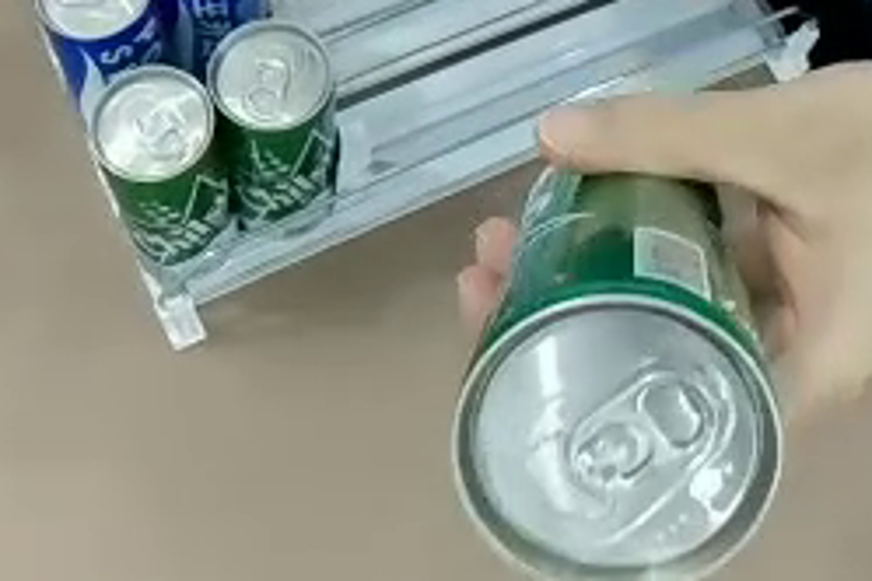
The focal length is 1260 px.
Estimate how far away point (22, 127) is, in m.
0.643
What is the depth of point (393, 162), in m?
0.650
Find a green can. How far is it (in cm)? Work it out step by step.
Position in the image: (159, 159)
Edges: (105, 180), (217, 152)
Size in pixels = √((217 − 105)² + (180 − 152)²) = 115 px
Real size ≈ 4.7 cm
Distance = focal length × real size ÷ size in pixels = 1260 × 4.7 ÷ 115 = 51.5 cm
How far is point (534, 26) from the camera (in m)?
0.684
